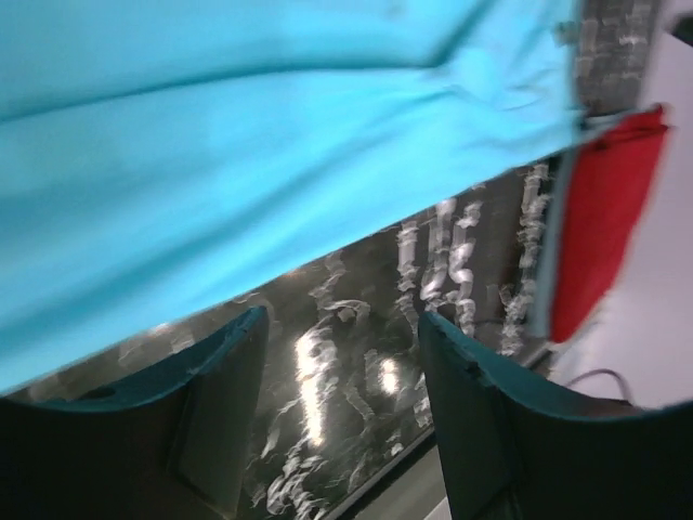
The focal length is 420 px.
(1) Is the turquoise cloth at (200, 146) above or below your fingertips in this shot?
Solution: The turquoise cloth at (200, 146) appears above the fingertips in the shot.
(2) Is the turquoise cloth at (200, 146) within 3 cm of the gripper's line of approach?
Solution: no
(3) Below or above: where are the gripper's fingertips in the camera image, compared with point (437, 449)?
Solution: In the camera image, the gripper's fingertips are above point (437, 449).
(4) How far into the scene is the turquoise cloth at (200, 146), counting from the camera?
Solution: Judging by eye, the turquoise cloth at (200, 146) is 19.7 cm from the camera.
